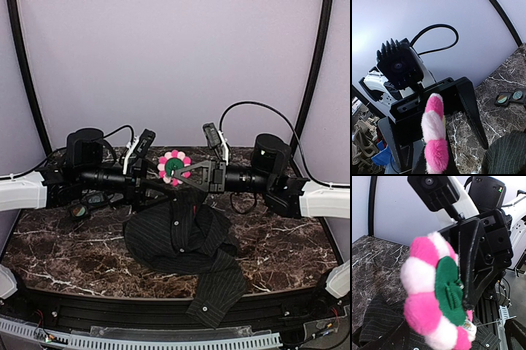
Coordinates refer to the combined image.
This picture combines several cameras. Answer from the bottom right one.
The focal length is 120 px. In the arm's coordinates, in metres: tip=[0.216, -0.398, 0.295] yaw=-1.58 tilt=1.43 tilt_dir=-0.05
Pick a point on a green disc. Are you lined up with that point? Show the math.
Green disc: pixel (448, 288)
Where the gripper would land if it went straight down: (455, 328)
Gap right in the image ≈ -0.017 m
Gap up in the image ≈ -0.006 m (measured parallel to the ground, though from here the point appears above the landing spot)
Image right, in the arm's axes = (cos(yaw), sin(yaw)) = (cos(-1.58), sin(-1.58)) = (-0.009, -1.000)
Image up, in the arm's axes = (-sin(yaw), cos(yaw)) = (1.000, -0.009)
Move = gap right × image right + gap up × image up = -0.017 × (-0.009, -1.000) + (-0.006) × (1.000, -0.009) = (-0.006, 0.017) m
Target = tip + move = (0.216, -0.398) + (-0.006, 0.017) = (0.210, -0.381) m
Length of the move = √((-0.006)² + 0.017²) = 0.018 m
Lined up (within 0.02 m)? 0.018 < 0.02, so yes
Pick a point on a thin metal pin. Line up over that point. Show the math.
Thin metal pin: pixel (497, 321)
Where the gripper would land if it went straight down: (455, 328)
Gap right in the image ≈ 0.244 m
Gap up in the image ≈ 0.185 m
Image right, in the arm's axes = (cos(yaw), sin(yaw)) = (cos(-1.58), sin(-1.58)) = (-0.009, -1.000)
Image up, in the arm's axes = (-sin(yaw), cos(yaw)) = (1.000, -0.009)
Move = gap right × image right + gap up × image up = 0.244 × (-0.009, -1.000) + 0.185 × (1.000, -0.009) = (0.183, -0.246) m
Target = tip + move = (0.216, -0.398) + (0.183, -0.246) = (0.399, -0.644) m
Length of the move = √(0.183² + (-0.246)²) = 0.307 m
Lined up before moving (within 0.02 m)? 0.307 ≥ 0.02, so no
